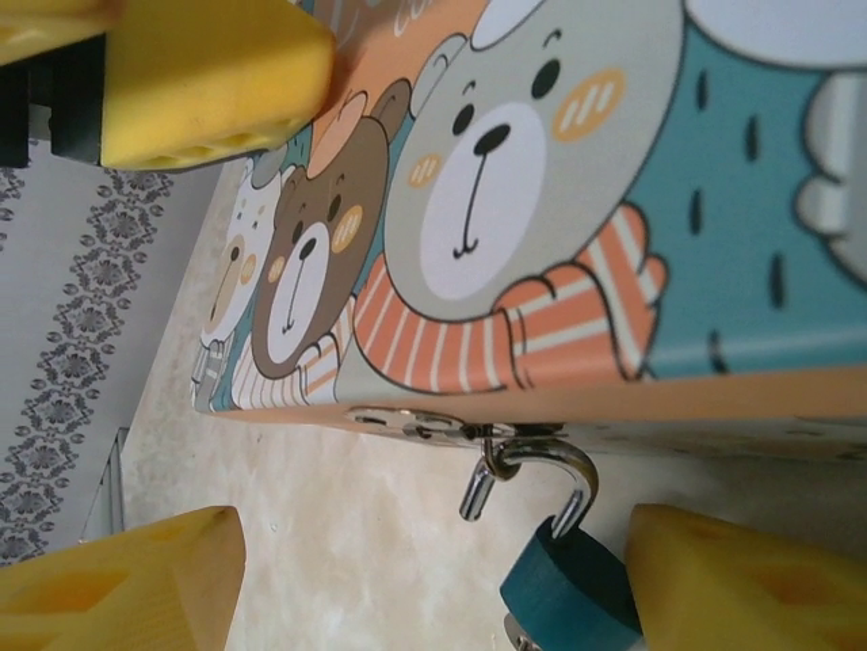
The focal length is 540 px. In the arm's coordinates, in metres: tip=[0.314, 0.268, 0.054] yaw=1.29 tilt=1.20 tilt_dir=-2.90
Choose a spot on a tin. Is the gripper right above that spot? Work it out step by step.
Tin: at (542, 204)
Spot straight below the gripper: (517, 541)
Gap right in the image ≈ 0.053 m
Gap up in the image ≈ 0.023 m
Image right, in the arm's axes = (cos(yaw), sin(yaw)) = (cos(1.29), sin(1.29)) = (0.277, 0.961)
Image up, in the arm's axes = (-sin(yaw), cos(yaw)) = (-0.961, 0.277)
Move = gap right × image right + gap up × image up = 0.053 × (0.277, 0.961) + 0.023 × (-0.961, 0.277) = (-0.007, 0.057) m
Goal = tip + move = (0.314, 0.268) + (-0.007, 0.057) = (0.307, 0.325) m
Distance to move = √((-0.007)² + 0.057²) = 0.057 m
Lined up (within 0.02 m)? 0.057 ≥ 0.02, so no
